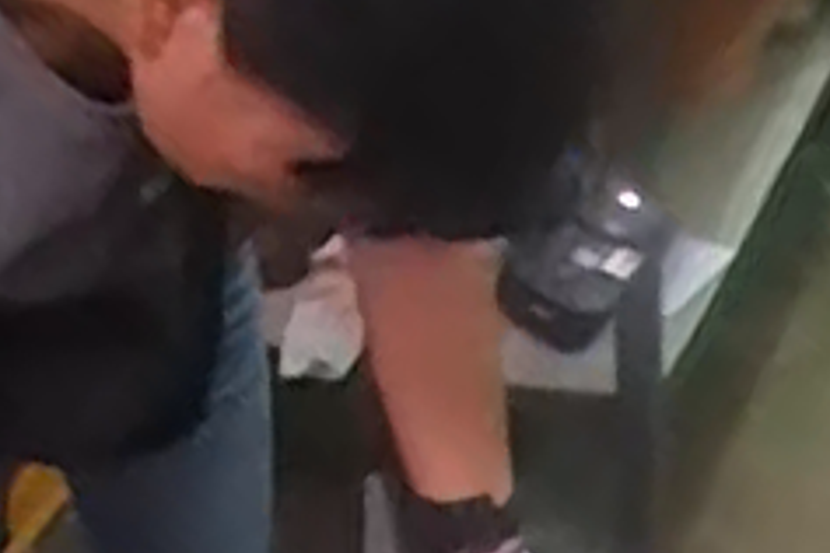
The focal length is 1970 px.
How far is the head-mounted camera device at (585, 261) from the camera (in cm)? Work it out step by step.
Opposite edges: (633, 180), (525, 332)
True size ≈ 8.1 cm
Size in the image = √((633 − 525)² + (332 − 180)²) = 186 px
Distance from the camera = focal length × true size / size in the image = 1970 × 8.1 / 186 = 85.8 cm
